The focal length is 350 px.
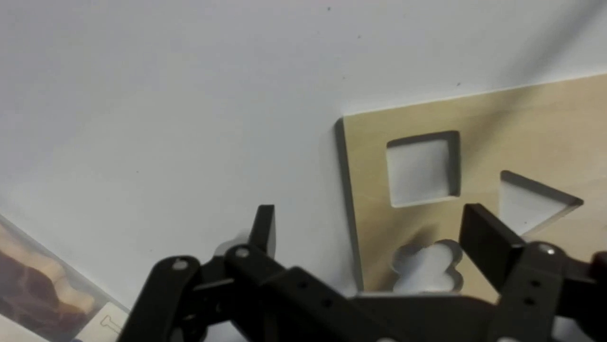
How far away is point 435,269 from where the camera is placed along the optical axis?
191 millimetres

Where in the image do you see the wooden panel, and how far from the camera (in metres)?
(483, 147), 0.167 metres

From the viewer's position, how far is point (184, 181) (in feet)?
0.574

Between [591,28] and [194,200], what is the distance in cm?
19.7

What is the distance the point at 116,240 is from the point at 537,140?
0.717 ft

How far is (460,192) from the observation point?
0.175 meters

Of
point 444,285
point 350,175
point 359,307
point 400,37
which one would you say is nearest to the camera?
point 359,307

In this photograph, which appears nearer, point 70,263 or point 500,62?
point 500,62

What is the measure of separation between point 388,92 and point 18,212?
19.7 centimetres

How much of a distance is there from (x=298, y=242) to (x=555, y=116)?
138mm

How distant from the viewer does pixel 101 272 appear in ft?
0.633

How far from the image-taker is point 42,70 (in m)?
0.158

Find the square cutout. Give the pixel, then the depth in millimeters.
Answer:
[419, 174], 172 millimeters

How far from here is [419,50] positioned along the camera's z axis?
15.3 cm

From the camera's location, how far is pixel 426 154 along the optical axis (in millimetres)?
169

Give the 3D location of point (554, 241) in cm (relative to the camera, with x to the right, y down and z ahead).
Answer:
(13.1, 3.6, 18.4)

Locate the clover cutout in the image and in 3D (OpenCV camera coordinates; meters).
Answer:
[426,270], at (0.066, 0.054, 0.191)

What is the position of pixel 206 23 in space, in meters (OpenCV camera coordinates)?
(-0.043, -0.065, 0.151)

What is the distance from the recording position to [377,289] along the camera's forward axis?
19.6cm

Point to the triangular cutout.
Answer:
(529, 202)
